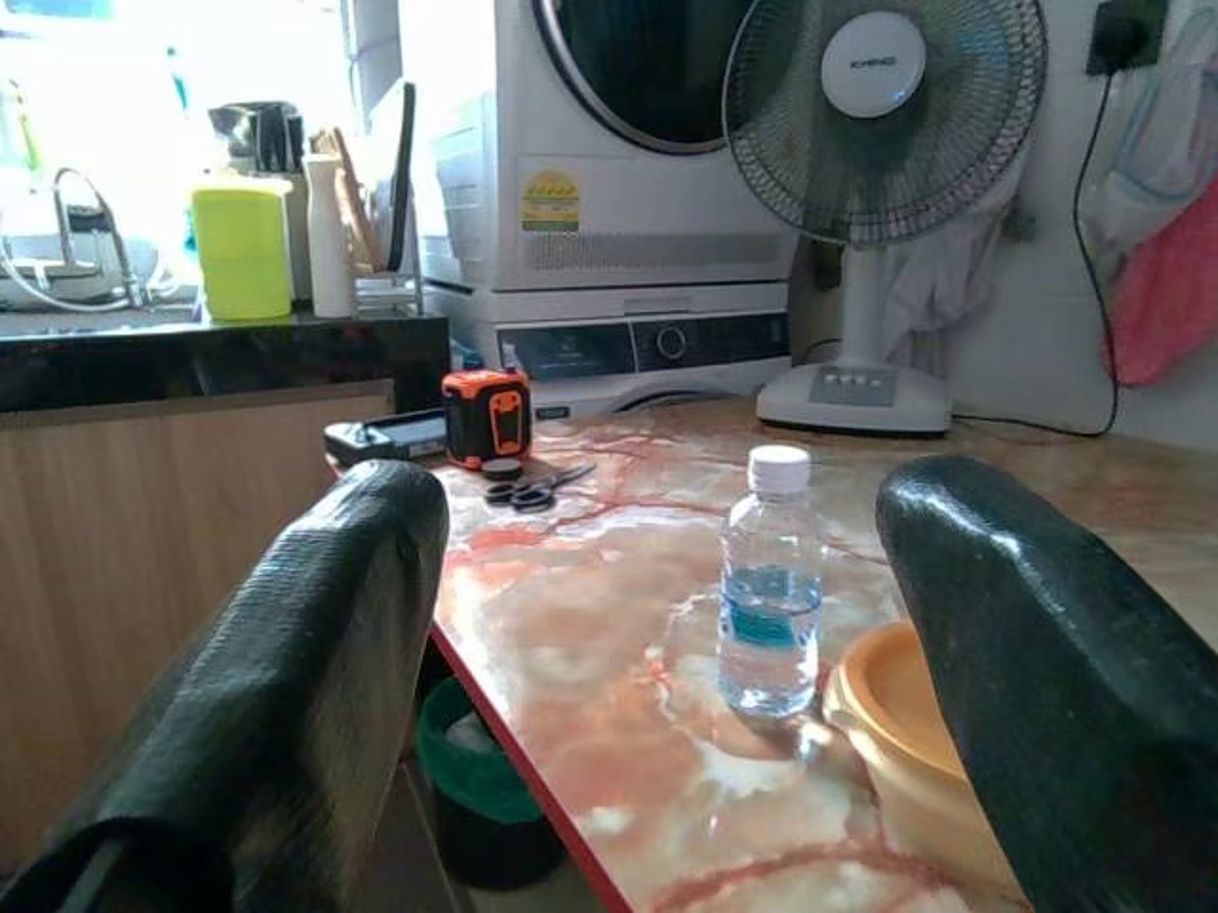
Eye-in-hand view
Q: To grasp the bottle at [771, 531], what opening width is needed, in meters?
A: 0.049 meters
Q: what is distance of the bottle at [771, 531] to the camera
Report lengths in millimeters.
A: 380 millimeters
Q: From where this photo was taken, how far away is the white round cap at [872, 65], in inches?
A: 33.2 inches
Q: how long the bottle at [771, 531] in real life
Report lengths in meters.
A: 0.139 meters
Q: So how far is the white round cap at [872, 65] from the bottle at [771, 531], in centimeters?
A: 68.9 centimeters
